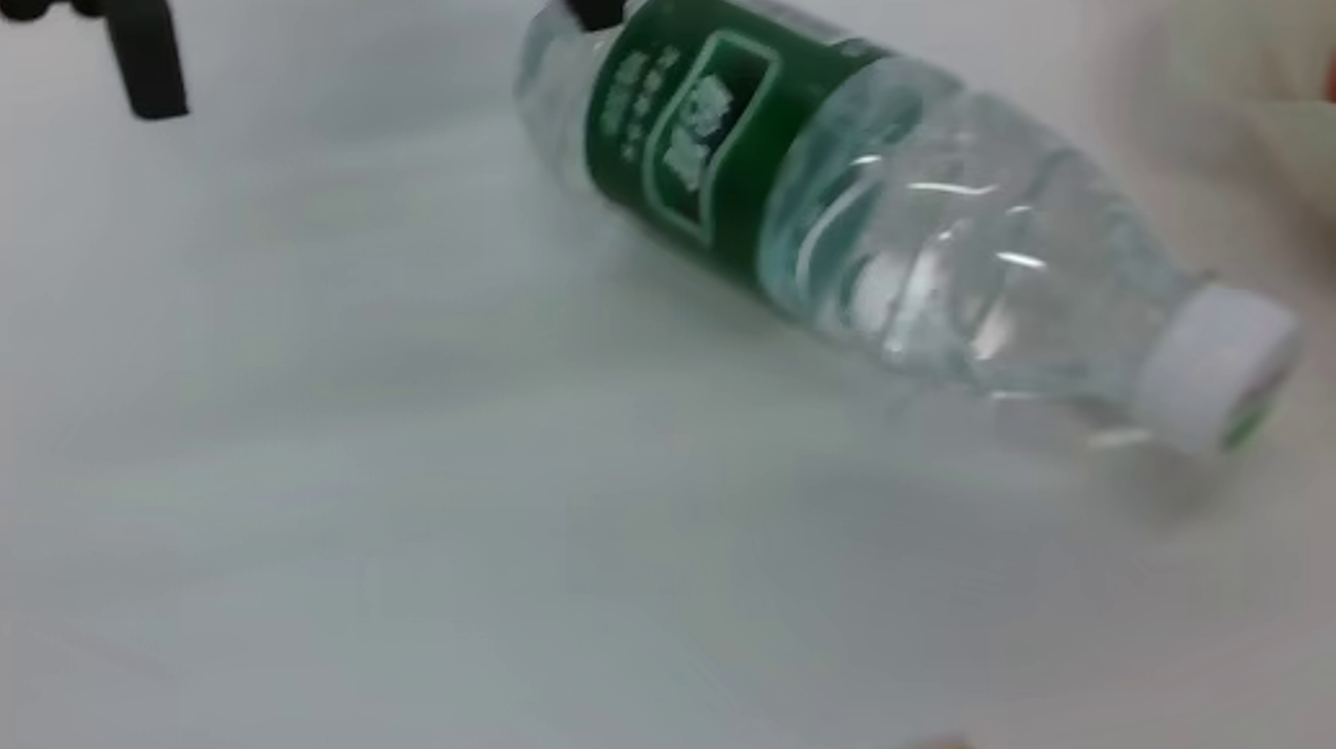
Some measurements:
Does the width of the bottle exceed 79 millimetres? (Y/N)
N

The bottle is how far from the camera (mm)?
316

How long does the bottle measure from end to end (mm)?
179

